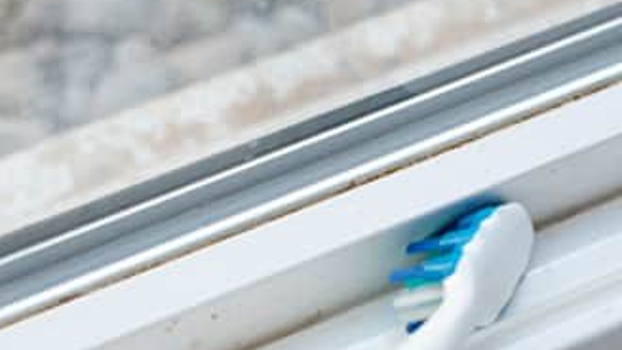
Need to know how long the white toothbrush head is before moving on. Use mm. Don't use digits.
thirty-two millimetres
